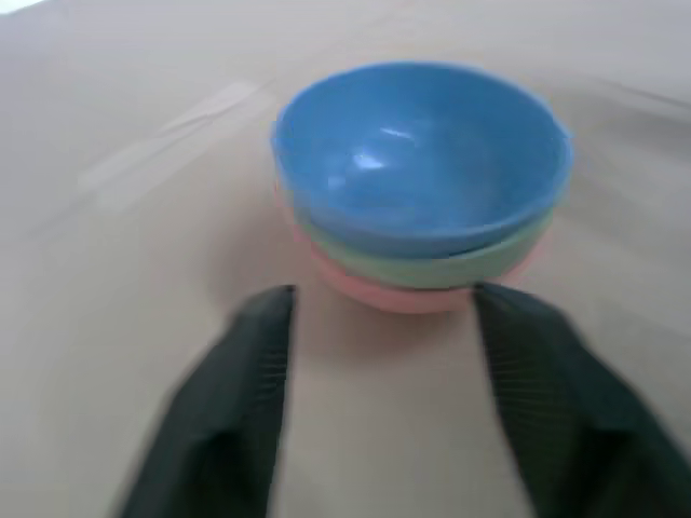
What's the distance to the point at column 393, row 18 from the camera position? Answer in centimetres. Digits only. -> 49.8
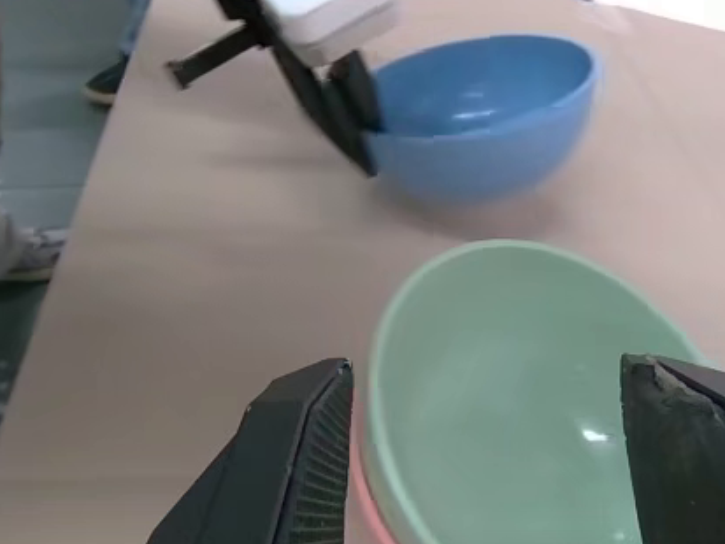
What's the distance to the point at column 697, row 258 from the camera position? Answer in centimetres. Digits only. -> 40.3
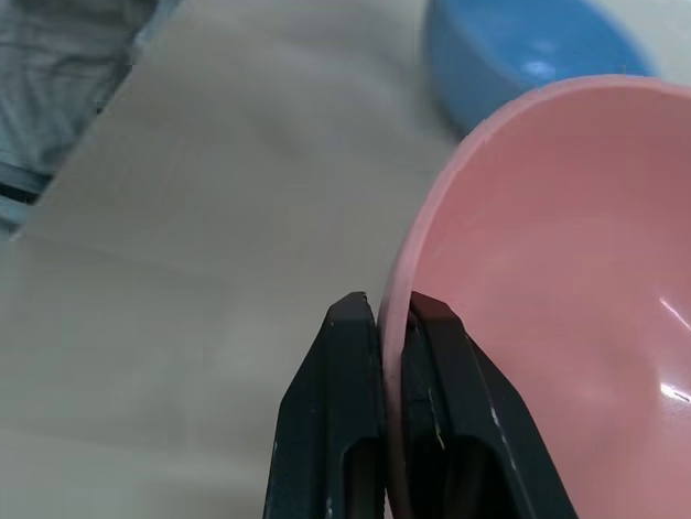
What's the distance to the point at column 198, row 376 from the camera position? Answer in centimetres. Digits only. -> 13.7
